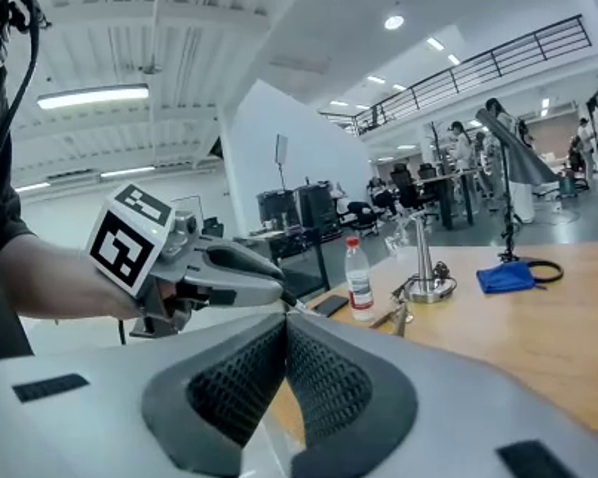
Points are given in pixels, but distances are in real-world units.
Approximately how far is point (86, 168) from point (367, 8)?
5.72 metres

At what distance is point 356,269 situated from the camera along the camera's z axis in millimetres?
590

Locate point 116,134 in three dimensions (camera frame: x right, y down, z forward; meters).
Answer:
(-3.128, -1.706, 2.912)

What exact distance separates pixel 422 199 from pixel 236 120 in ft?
11.35

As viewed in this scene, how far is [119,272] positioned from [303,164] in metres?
4.03

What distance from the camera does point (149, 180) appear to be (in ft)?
13.16

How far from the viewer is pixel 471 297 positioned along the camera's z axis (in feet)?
1.79

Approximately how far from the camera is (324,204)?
13.162 feet

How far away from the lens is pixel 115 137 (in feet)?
9.74

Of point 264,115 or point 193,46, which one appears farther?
point 264,115

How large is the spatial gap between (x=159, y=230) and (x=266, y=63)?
2619 mm

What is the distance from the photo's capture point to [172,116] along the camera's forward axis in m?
2.77

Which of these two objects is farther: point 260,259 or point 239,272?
point 260,259

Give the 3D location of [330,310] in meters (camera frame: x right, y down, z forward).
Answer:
(0.097, 0.225, 0.690)

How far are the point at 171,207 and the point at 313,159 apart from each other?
4.14m

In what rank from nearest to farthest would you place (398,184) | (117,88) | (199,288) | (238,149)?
(199,288) → (117,88) → (238,149) → (398,184)

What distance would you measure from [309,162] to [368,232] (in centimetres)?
168.9

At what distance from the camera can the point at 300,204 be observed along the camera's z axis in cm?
392.4

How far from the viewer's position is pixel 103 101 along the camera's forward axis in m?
2.02

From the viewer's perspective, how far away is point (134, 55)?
4.838 ft

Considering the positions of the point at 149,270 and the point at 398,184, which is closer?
the point at 149,270

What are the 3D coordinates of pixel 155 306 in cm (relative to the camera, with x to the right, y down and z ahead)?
(-13.1, 6.5, 18.4)

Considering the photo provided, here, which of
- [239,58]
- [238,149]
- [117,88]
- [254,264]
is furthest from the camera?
[238,149]
